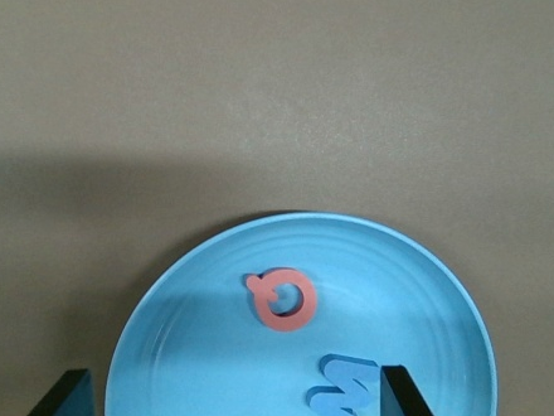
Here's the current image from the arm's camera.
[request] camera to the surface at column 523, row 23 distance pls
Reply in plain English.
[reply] The depth of the surface at column 523, row 23 is 26.5 centimetres.
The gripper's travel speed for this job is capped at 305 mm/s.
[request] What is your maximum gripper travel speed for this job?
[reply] 305 mm/s
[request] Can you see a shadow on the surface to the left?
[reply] Yes, there is one
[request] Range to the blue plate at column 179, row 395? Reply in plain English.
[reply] Seen from the camera, the blue plate at column 179, row 395 lies at a depth of 25.2 centimetres.
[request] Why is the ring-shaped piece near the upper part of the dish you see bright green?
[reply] It isn't green; the ring-shaped piece is a pinkish red.
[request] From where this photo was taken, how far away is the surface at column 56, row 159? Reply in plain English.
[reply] The surface at column 56, row 159 appears at a camera distance of 24.3 centimetres.
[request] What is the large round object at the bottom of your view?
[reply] A plate
